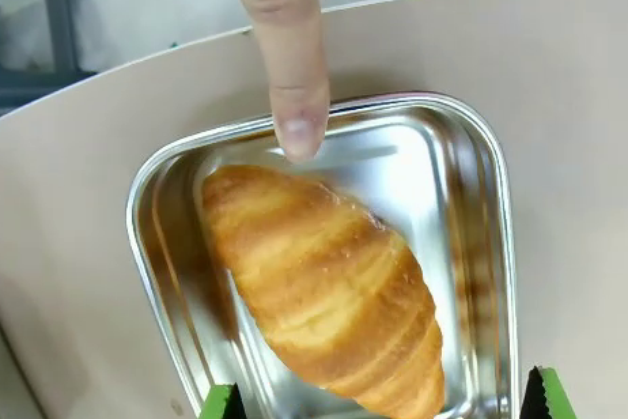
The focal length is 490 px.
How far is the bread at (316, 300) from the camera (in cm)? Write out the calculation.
Real span ≈ 6.5 cm
Opposite edges: (261, 331), (408, 249)
Span in pixels = √((408 − 261)² + (331 − 249)²) = 168 px
Distance from the camera = focal length × real span / span in pixels = 490 × 6.5 / 168 = 19.0 cm
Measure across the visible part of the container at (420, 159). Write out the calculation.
Real span ≈ 12.9 cm
Opposite edges: (168, 349), (513, 285)
Span in pixels = √((513 − 168)² + (349 − 285)²) = 351 px
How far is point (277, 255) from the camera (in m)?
0.177
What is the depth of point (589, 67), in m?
0.189
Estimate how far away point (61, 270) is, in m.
0.224
